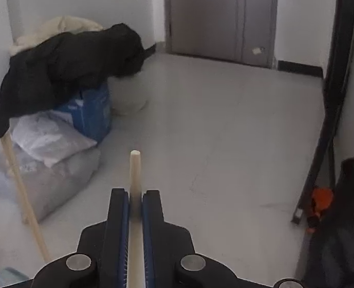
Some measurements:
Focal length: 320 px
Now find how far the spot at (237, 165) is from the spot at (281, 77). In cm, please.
About 107.6 cm, straight-line.

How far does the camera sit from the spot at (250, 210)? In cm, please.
I'd estimate 106.0 cm.

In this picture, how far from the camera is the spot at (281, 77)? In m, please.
It's roughly 2.075 m from the lens.

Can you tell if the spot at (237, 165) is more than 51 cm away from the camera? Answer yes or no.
Yes.

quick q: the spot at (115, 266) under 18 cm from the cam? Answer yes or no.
Yes.

